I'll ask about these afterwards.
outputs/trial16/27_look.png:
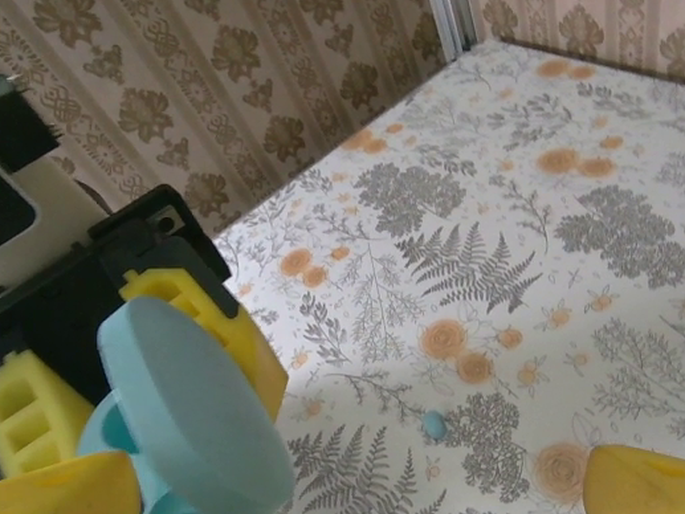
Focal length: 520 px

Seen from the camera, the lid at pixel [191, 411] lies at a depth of 93 mm.
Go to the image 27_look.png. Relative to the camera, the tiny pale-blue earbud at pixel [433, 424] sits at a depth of 391 mm.
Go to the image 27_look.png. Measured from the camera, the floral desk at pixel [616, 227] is 458 mm away.
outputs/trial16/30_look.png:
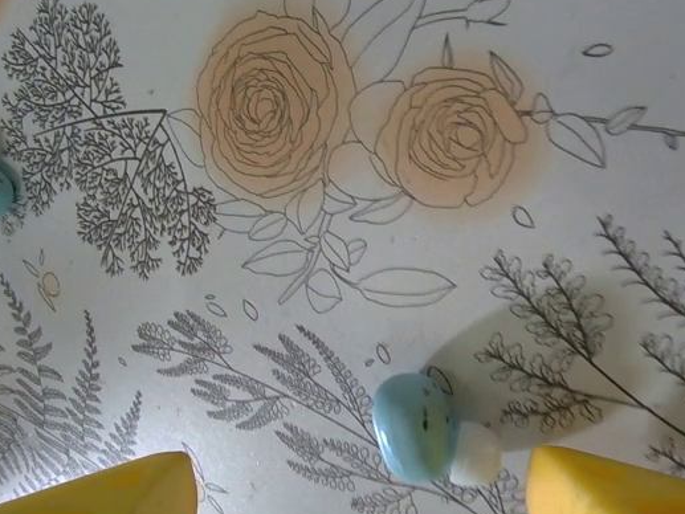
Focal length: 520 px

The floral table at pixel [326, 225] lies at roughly 113 mm from the camera.
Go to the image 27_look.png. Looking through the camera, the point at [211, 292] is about 156 mm away.
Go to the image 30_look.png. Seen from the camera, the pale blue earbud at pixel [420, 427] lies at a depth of 95 mm.
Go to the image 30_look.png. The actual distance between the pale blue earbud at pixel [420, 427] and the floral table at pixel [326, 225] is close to 46 mm.
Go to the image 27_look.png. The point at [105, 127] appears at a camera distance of 651 mm.
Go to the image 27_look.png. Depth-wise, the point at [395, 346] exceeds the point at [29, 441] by 328 mm.
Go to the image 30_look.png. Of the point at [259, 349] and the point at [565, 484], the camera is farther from the point at [259, 349].
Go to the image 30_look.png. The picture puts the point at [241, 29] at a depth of 115 mm.
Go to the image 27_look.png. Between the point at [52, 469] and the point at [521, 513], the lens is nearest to the point at [52, 469].
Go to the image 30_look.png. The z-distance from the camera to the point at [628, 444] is 91 mm.
